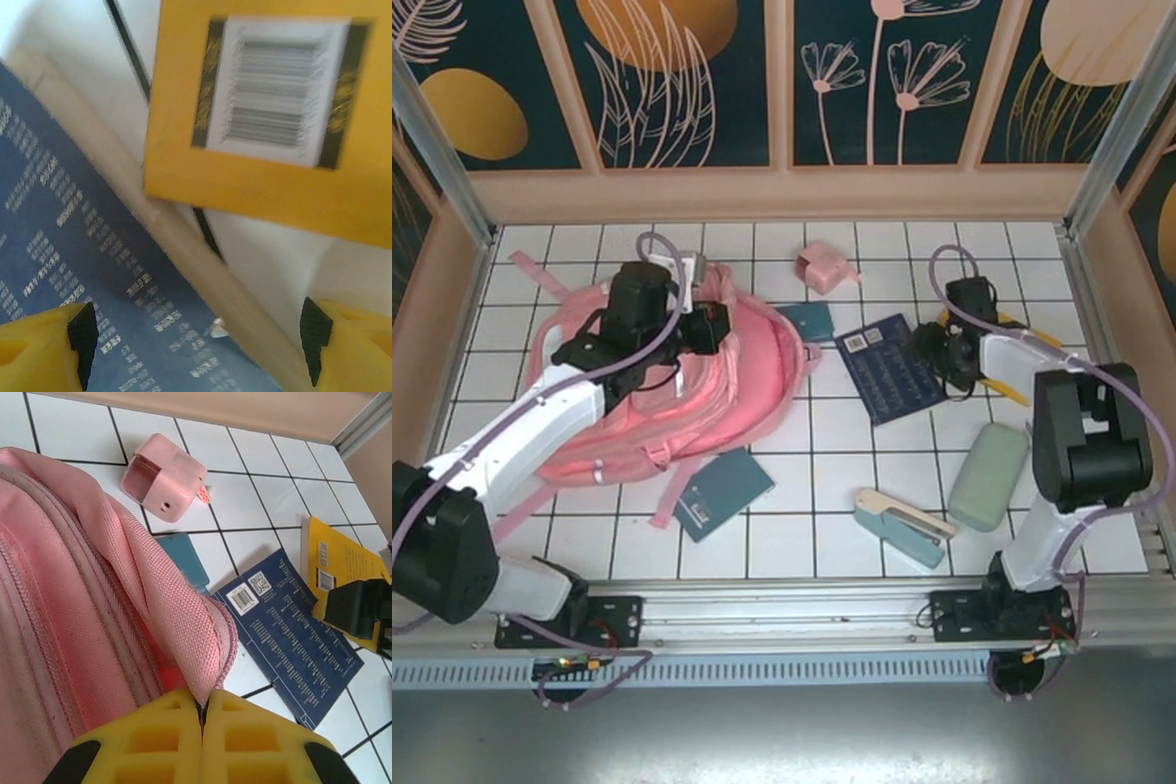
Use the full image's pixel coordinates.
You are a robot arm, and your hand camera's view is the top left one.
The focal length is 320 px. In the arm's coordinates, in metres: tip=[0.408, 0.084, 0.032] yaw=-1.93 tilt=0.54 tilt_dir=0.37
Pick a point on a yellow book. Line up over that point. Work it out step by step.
Yellow book: at (297, 122)
Going straight down, the gripper lands at: (199, 317)
Offset right in the image ≈ 0.028 m
Offset up in the image ≈ 0.054 m
Image right, in the arm's axes = (cos(yaw), sin(yaw)) = (cos(-1.93), sin(-1.93)) = (-0.352, -0.936)
Image up, in the arm's axes = (-sin(yaw), cos(yaw)) = (0.936, -0.352)
Move = offset right * image right + offset up * image up = 0.028 * (-0.352, -0.936) + 0.054 * (0.936, -0.352) = (0.041, -0.045) m
Target = tip + move = (0.408, 0.084) + (0.041, -0.045) = (0.449, 0.039) m
Length of the move = sqrt(0.041^2 + (-0.045)^2) = 0.061 m
Lined up already (within 0.02 m)? 0.061 >= 0.02, so no
